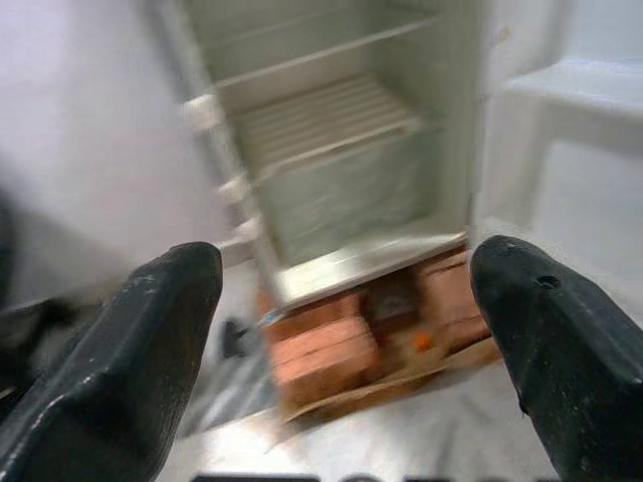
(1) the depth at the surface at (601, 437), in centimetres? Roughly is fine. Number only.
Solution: 6
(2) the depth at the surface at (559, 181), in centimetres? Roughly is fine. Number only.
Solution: 58
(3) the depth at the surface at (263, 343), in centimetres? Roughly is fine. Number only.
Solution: 101
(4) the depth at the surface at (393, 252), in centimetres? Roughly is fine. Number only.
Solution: 84
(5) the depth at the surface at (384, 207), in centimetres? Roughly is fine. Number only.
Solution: 85
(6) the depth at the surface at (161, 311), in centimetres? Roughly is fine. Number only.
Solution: 7
